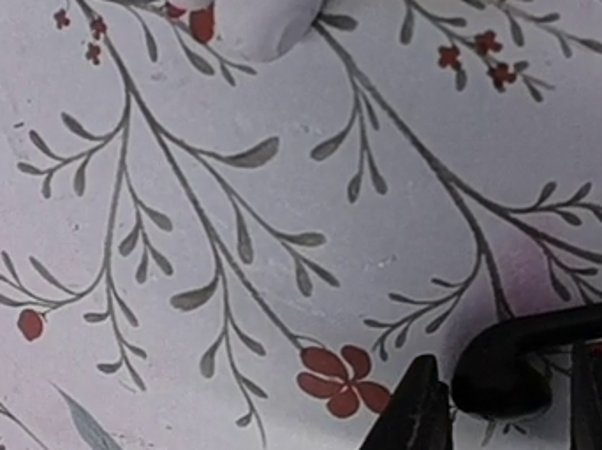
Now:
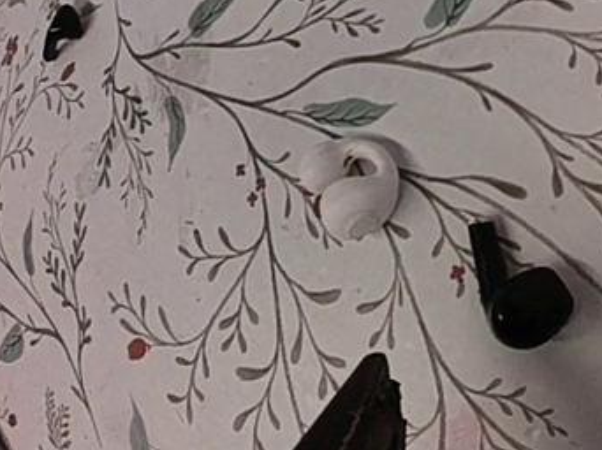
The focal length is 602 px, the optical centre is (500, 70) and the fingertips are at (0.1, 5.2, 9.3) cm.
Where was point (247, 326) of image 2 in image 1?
[158, 236]
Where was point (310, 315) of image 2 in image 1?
[244, 188]
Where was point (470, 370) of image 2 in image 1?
[508, 184]
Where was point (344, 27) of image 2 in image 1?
out of view
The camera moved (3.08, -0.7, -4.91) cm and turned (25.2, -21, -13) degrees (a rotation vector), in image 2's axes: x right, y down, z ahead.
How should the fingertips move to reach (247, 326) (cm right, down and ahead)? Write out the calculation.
Same point in image 1: (158, 236)
Lens distortion: too large to triangulate
Estimated depth ≈ 14.4 cm
Right of the camera ≈ -6.9 cm
Down from the camera ≈ 7.0 cm
From the fingertips = (right, down, depth) − fingertips = (-6.9, 7.0, 14.4) − (0.1, 5.2, 9.3) = (-7.0, 1.8, 5.1) cm
Between the fingers? no
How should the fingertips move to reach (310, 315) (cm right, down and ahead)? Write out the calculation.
Same point in image 1: (244, 188)
Lens distortion: too large to triangulate
Estimated depth ≈ 13.9 cm
Right of the camera ≈ -4.8 cm
Down from the camera ≈ 6.2 cm
From the fingertips = (right, down, depth) − fingertips = (-4.8, 6.2, 13.9) − (0.1, 5.2, 9.3) = (-4.9, 1.0, 4.6) cm
Between the fingers? no
